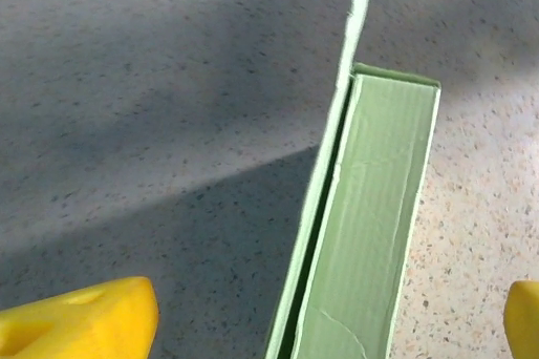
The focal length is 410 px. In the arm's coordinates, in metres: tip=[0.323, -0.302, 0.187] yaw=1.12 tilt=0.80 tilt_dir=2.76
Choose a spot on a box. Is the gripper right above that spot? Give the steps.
Box: pixel (366, 249)
Spot straight below the gripper: (342, 298)
Gap right in the picture ~ 0.011 m
Gap up in the picture ~ 0.020 m
Picture right, in the arm's axes = (cos(yaw), sin(yaw)) = (cos(1.12), sin(1.12)) = (0.436, 0.900)
Picture up, in the arm's axes = (-sin(yaw), cos(yaw)) = (-0.900, 0.436)
Move = gap right * picture right + gap up * picture up = 0.011 * (0.436, 0.900) + 0.020 * (-0.900, 0.436) = (-0.013, 0.019) m
Goal = tip + move = (0.323, -0.302) + (-0.013, 0.019) = (0.310, -0.283) m
Distance to move = sqrt((-0.013)**2 + 0.019**2) = 0.023 m
Lined up (within 0.02 m)? 0.023 >= 0.02, so no
